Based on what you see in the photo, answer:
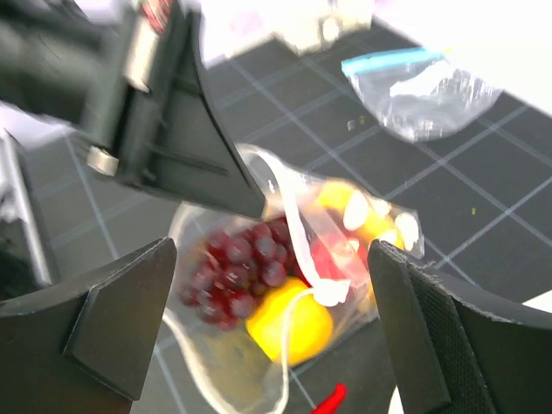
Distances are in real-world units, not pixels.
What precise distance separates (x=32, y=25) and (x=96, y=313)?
0.15 metres

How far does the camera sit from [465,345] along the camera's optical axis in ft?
0.25

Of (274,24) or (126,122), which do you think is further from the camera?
(274,24)

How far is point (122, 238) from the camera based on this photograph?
0.45 meters

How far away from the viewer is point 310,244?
0.24 m

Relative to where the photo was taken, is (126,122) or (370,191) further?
(370,191)

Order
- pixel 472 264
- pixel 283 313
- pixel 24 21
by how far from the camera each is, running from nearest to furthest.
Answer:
pixel 24 21 → pixel 283 313 → pixel 472 264

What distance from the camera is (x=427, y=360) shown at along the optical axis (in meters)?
0.09

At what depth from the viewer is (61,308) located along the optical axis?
0.237 feet

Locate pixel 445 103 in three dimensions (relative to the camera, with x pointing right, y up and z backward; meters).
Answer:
(0.255, 0.156, -0.511)

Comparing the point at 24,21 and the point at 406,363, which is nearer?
the point at 406,363

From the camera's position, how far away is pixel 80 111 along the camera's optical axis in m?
0.17

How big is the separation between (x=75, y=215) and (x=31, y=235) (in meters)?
0.06

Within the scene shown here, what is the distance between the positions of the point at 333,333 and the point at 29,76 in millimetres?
298

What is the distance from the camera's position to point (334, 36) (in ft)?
2.04

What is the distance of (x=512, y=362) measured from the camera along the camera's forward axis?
2.38 inches

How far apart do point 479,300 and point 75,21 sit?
0.684 feet

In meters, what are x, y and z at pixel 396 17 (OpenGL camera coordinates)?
(0.237, 0.375, -0.668)

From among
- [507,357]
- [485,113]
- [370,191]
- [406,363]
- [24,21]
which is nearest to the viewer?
[507,357]

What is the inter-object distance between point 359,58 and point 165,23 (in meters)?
0.53

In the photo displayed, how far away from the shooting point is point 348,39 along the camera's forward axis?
657mm

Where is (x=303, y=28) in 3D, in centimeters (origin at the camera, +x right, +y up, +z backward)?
(4.8, 31.5, -60.0)

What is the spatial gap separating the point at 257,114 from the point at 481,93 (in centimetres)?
34.3
